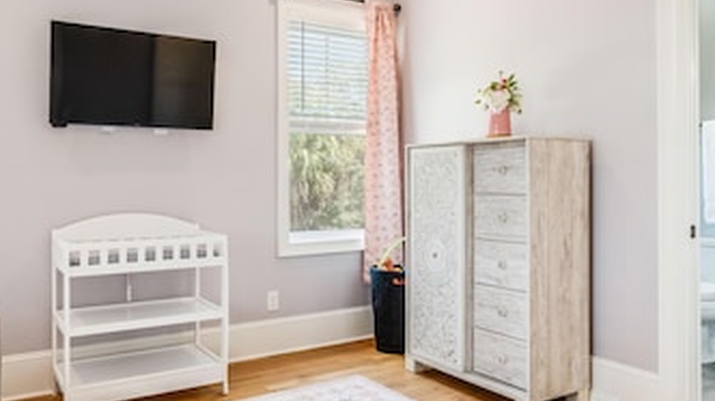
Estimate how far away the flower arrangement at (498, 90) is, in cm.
326.0
